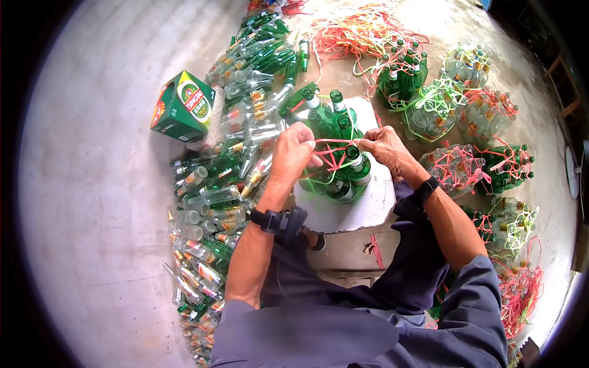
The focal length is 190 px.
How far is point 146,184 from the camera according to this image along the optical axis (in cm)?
72.1

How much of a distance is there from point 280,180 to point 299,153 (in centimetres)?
5.4

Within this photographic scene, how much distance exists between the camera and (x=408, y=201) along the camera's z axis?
31.5 centimetres

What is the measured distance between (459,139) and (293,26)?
1.361 m

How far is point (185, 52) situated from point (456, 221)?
148.9cm

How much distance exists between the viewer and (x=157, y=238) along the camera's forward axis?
2.573 feet

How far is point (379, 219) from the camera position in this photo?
0.559m

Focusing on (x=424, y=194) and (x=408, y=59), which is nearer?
(x=424, y=194)

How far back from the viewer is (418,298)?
309 millimetres

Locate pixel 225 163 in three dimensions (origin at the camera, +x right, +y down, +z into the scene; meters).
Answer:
(-0.415, -0.108, 0.896)

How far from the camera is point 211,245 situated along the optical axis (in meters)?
0.756

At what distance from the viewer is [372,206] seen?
568 mm

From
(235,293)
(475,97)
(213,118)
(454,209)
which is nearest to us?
(454,209)

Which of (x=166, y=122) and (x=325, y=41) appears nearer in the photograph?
(x=166, y=122)

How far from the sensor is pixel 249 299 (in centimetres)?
27.9

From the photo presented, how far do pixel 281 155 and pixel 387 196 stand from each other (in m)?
0.399

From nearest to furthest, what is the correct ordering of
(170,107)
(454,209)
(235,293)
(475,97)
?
(454,209), (235,293), (475,97), (170,107)

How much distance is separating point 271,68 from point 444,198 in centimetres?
110.2

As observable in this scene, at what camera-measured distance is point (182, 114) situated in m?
0.711

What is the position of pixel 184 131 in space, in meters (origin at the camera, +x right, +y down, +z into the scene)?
(-0.636, -0.276, 0.805)

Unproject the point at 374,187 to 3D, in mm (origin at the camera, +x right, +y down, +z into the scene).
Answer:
(214, 11, 575)

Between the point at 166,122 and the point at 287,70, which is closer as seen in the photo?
the point at 166,122

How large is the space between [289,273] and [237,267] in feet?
0.648
